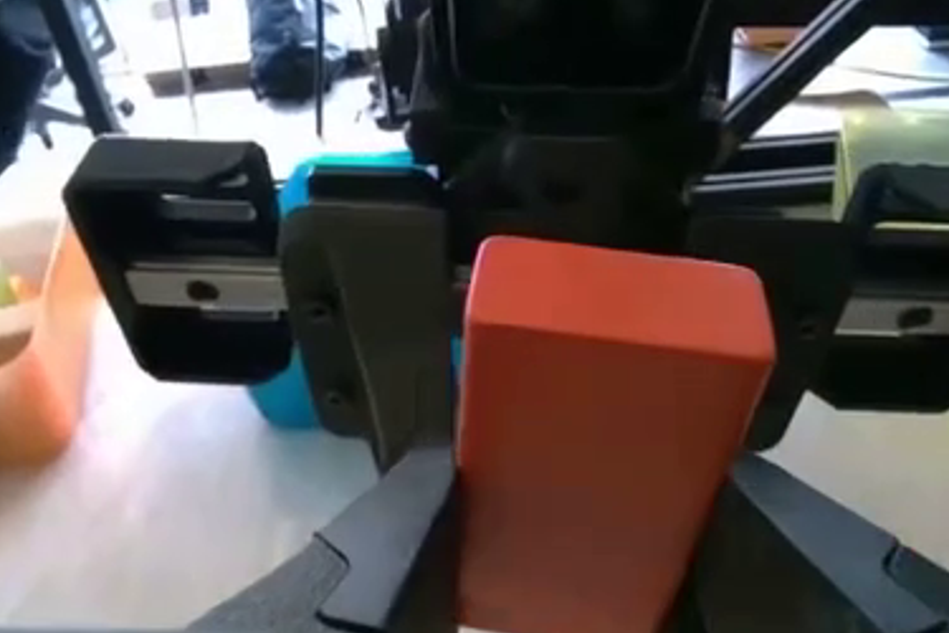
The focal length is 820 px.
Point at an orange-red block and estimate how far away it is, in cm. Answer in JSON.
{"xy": [618, 338], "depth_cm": 7.1}
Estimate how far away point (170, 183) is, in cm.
14.2
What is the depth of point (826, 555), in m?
0.072
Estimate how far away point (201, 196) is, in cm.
14.5
